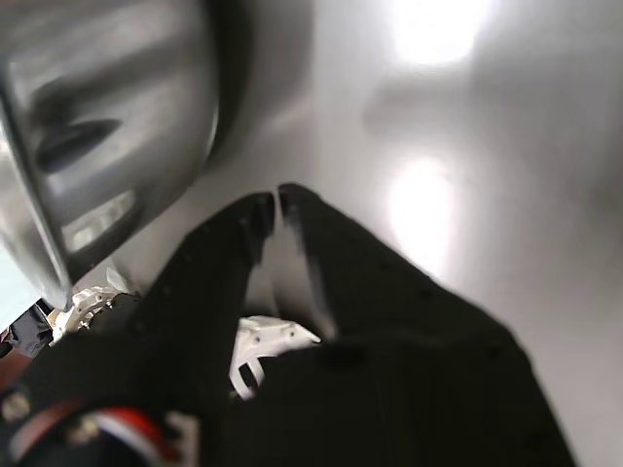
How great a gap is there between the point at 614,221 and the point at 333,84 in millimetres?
109

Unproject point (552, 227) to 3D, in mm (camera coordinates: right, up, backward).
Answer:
(85, 3, -120)

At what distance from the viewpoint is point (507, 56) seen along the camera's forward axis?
0.10m

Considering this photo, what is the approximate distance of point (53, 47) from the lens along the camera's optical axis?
87 millimetres

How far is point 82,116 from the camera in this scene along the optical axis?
0.341 ft

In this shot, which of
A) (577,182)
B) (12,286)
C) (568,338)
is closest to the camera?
(577,182)

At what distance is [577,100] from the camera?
92 mm

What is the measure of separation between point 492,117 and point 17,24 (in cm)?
14.1

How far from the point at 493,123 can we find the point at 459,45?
26 millimetres

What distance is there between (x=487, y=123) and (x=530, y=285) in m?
0.07

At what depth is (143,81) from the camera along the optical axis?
0.12 meters

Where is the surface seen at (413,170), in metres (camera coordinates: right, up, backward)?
(0.040, 0.023, -0.144)

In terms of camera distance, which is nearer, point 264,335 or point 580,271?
point 580,271

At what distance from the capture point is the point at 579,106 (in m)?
0.09

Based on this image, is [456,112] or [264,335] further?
[264,335]

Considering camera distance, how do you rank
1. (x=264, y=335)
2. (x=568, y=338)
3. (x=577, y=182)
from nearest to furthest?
(x=577, y=182), (x=568, y=338), (x=264, y=335)

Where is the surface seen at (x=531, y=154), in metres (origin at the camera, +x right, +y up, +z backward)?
(0.071, 0.026, -0.112)

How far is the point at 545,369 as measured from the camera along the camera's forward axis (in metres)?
0.15

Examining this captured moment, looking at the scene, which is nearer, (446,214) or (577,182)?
(577,182)

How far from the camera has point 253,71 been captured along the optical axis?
0.515ft

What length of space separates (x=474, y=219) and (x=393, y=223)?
0.113 feet

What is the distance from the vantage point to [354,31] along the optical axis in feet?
0.40

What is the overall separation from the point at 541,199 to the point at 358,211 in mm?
76
